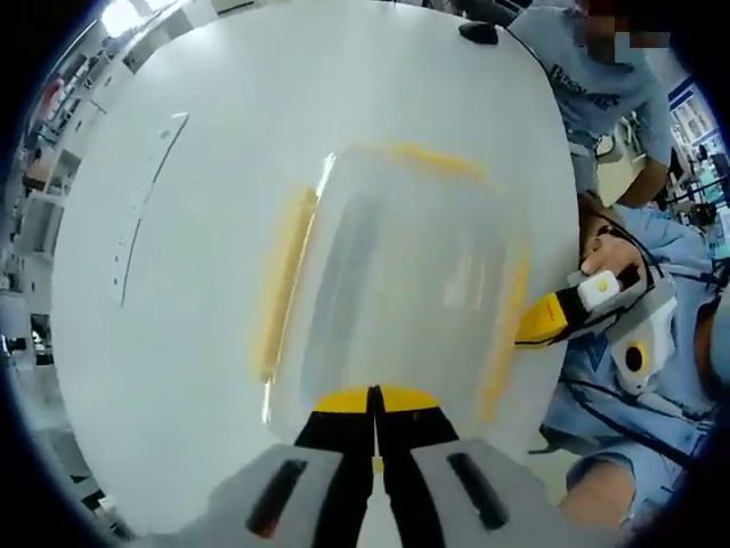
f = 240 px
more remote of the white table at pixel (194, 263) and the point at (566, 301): The white table at pixel (194, 263).
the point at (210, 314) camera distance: 8 inches.
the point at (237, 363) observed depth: 8 inches.
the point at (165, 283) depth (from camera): 8 inches.
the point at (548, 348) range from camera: 8 inches.
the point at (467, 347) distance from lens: 8 inches.
